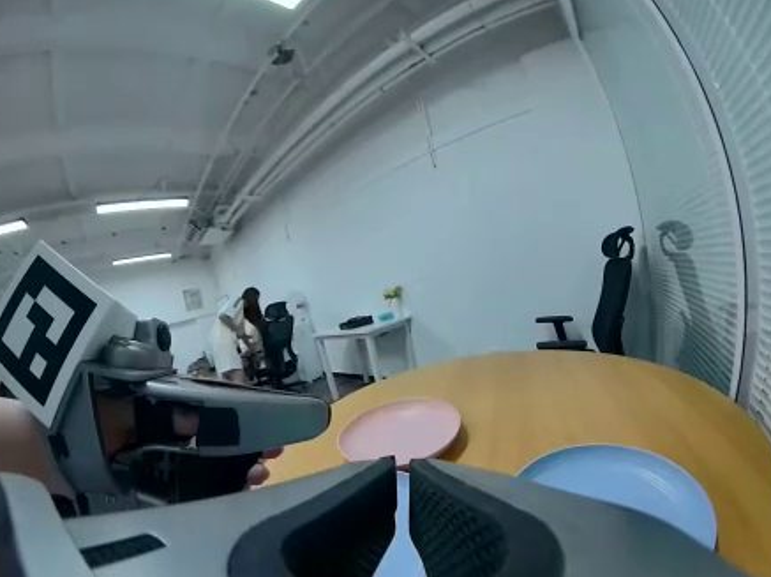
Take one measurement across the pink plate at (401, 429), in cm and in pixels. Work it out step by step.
Actual span ≈ 26.0 cm
Edge pixels: (341, 454), (460, 414)
Apparent span = √((460 - 341)² + (454 - 414)²) = 126 px
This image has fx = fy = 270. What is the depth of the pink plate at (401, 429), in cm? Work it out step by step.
Depth = focal length · actual span / apparent span = 270 · 26.0 / 126 = 55.7 cm
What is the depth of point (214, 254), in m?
5.786
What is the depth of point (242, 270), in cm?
487.0
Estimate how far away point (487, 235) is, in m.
2.046
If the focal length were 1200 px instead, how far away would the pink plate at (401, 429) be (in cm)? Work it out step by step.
Depth = focal length · actual span / apparent span = 1200 · 26.0 / 126 = 247.6 cm
